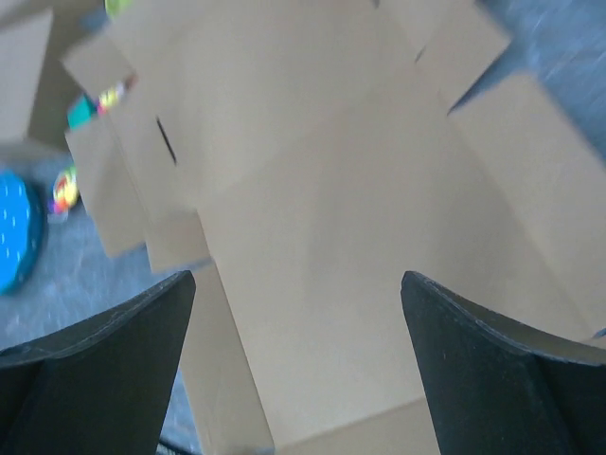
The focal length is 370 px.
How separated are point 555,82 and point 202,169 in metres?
0.320

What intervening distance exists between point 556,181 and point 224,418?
0.329 metres

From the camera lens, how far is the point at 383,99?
313 mm

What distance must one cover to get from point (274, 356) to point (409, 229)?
0.159 m

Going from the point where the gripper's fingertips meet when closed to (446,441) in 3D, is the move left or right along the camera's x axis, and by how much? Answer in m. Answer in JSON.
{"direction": "right", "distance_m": 0.044}

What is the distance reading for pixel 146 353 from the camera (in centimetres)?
10.5

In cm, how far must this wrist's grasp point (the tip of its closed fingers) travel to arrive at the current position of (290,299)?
18.0

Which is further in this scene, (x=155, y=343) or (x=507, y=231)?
(x=507, y=231)

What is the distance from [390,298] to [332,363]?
0.234ft

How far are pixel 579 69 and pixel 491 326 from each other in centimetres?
25.3

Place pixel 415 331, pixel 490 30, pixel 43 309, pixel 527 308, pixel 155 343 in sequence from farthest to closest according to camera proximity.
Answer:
pixel 43 309
pixel 490 30
pixel 527 308
pixel 415 331
pixel 155 343

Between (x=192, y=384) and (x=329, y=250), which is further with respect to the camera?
(x=192, y=384)

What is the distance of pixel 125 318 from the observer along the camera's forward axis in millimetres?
97

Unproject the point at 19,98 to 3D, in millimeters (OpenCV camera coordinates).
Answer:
(-379, -175, 492)

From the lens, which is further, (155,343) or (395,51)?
(395,51)

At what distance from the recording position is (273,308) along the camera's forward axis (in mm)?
331

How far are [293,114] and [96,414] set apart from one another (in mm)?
315

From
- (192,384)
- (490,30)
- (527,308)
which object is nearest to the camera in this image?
(527,308)

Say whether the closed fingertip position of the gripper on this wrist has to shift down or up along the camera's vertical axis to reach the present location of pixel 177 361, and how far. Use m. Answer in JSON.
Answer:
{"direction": "down", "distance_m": 0.027}

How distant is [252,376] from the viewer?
0.330m

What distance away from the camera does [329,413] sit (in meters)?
0.292

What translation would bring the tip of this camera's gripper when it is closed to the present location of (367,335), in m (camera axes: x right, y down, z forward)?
(0.054, 0.062, 0.139)

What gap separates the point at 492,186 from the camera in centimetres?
26.4

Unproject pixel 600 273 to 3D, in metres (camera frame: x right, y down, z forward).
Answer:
(0.186, 0.028, 0.227)

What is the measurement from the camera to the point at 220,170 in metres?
0.386

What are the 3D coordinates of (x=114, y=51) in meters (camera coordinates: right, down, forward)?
(-0.238, -0.224, 0.465)

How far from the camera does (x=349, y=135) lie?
0.322 metres
